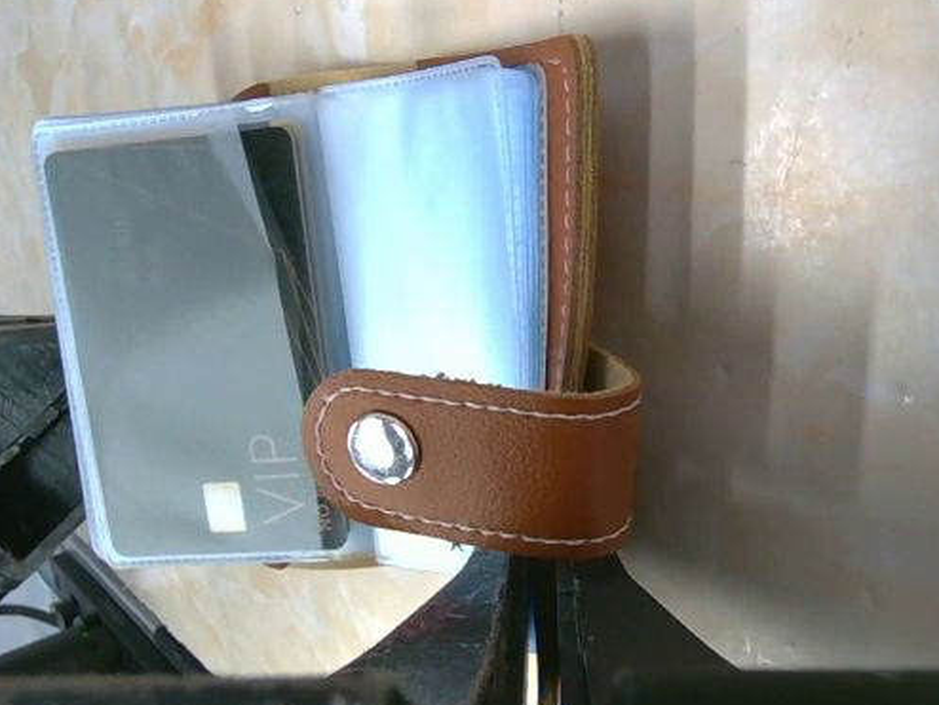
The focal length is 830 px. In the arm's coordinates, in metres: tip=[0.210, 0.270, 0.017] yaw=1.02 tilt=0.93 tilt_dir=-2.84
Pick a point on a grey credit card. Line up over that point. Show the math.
Grey credit card: at (175, 209)
Where the gripper would land: (578, 507)
Gap right in the picture ≈ -0.061 m
Gap up in the picture ≈ 0.053 m
Picture right, in the arm's axes = (cos(yaw), sin(yaw)) = (cos(1.02), sin(1.02)) = (0.523, 0.852)
Picture up, in the arm's axes = (-sin(yaw), cos(yaw)) = (-0.852, 0.523)
Move = gap right * picture right + gap up * picture up = -0.061 * (0.523, 0.852) + 0.053 * (-0.852, 0.523) = (-0.077, -0.024) m
New position = tip + move = (0.210, 0.270) + (-0.077, -0.024) = (0.133, 0.246) m
Length of the move = sqrt((-0.077)^2 + (-0.024)^2) = 0.081 m
Lined up to begin with (within 0.02 m)? 0.081 >= 0.02, so no
